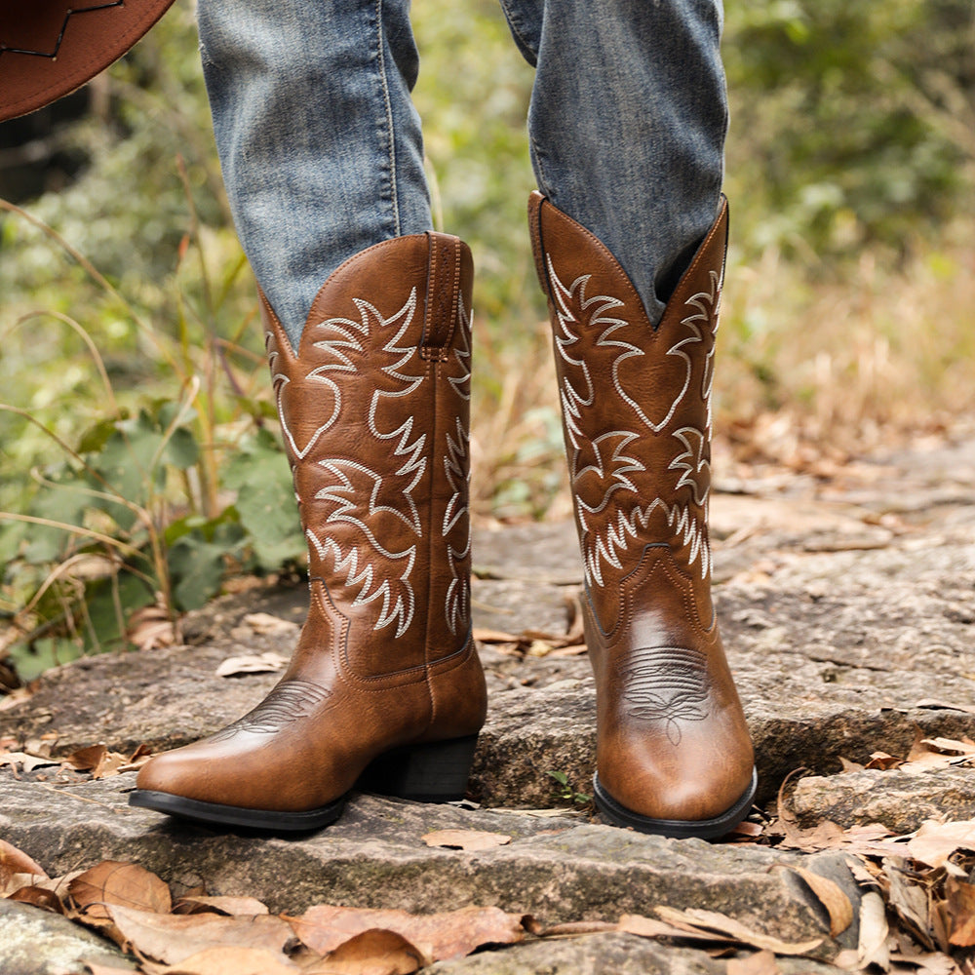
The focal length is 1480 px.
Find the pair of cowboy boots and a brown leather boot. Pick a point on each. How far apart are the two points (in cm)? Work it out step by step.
Pair of cowboy boots: at (417, 549), depth ≈ 88.8 cm
Brown leather boot: at (646, 529), depth ≈ 89.9 cm
Gap in the image plane ≈ 13.9 cm
Depth gap = 89.9 - 88.8 = 1.1 cm
Distance = √(gap in the image plane² + depth gap²) = √(13.9² + 1.1²) = 13.9 cm
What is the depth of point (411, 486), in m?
0.881
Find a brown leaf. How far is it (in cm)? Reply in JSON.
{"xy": [412, 927], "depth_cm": 74.4}
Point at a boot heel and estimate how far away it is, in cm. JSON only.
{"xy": [422, 771], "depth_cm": 90.0}
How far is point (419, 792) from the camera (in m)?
0.899
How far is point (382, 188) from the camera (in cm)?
86.8
